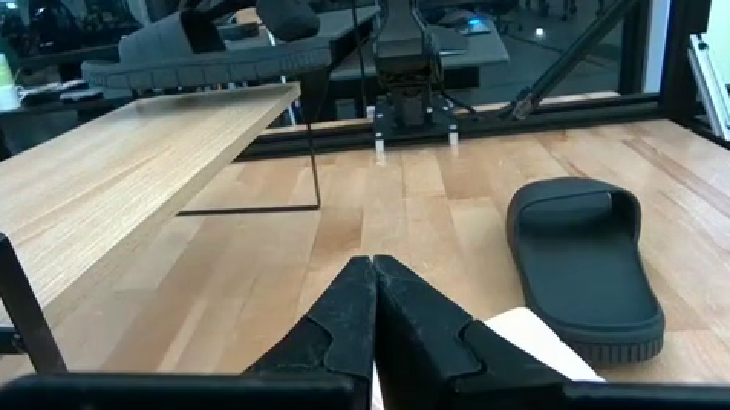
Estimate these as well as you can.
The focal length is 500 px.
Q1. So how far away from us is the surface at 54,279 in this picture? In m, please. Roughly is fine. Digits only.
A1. 0.19

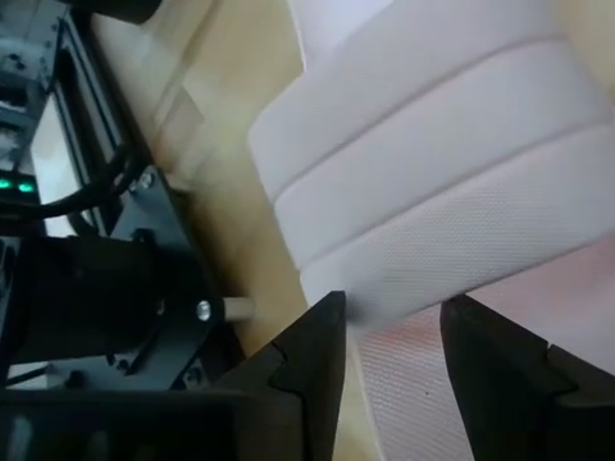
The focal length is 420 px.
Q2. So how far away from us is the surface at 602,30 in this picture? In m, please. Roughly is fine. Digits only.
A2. 0.12

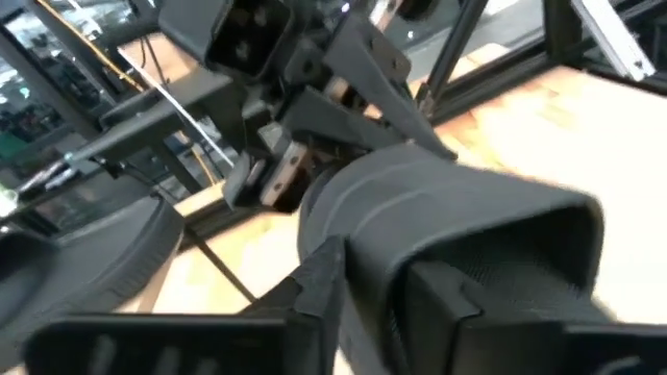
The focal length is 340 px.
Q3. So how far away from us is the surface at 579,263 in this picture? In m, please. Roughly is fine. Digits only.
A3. 0.10

